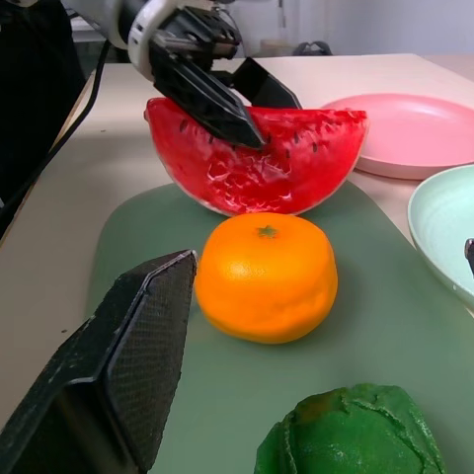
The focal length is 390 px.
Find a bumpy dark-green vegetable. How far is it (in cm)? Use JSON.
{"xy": [348, 434], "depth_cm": 11.8}
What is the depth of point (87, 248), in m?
0.274
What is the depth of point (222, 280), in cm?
17.4
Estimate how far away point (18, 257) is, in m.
0.268
